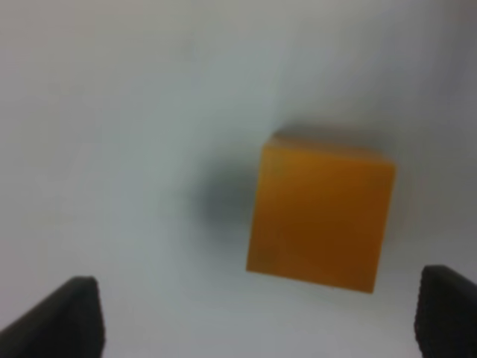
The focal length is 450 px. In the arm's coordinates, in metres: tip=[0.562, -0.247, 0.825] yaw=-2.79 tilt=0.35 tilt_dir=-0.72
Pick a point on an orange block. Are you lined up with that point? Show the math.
Orange block: pixel (323, 195)
Spot straight below the gripper: (256, 272)
Error right in the image ≈ 0.019 m
Error up in the image ≈ 0.024 m
Image right, in the arm's axes = (cos(yaw), sin(yaw)) = (cos(-2.79), sin(-2.79)) = (-0.939, -0.344)
Image up, in the arm's axes = (-sin(yaw), cos(yaw)) = (0.344, -0.939)
Move = error right × image right + error up × image up = 0.019 × (-0.939, -0.344) + 0.024 × (0.344, -0.939) = (-0.010, -0.029) m
Target = tip + move = (0.562, -0.247) + (-0.010, -0.029) = (0.552, -0.276) m
Distance to move = √((-0.010)² + (-0.029)²) = 0.031 m
Lined up (within 0.02 m)? 0.031 ≥ 0.02, so no
